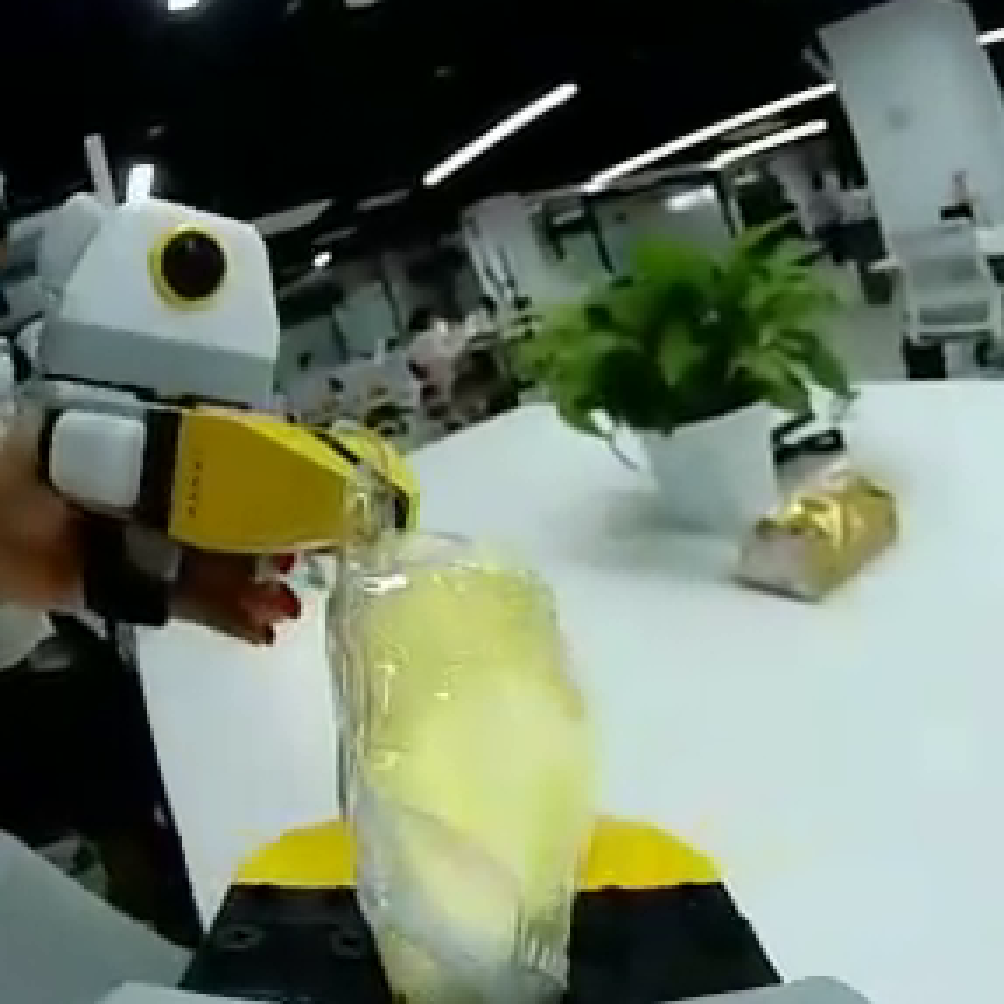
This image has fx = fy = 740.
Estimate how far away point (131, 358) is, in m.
0.206
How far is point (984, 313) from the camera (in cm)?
262.4
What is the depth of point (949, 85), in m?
3.751
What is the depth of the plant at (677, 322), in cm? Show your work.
Real size ~ 18.4 cm
Opposite edges: (666, 244), (691, 420)
Size in pixels = sqrt((691 - 666)**2 + (420 - 244)**2) = 178 px
Distance from the camera = focal length * real size / size in pixels = 740 * 18.4 / 178 = 76.5 cm
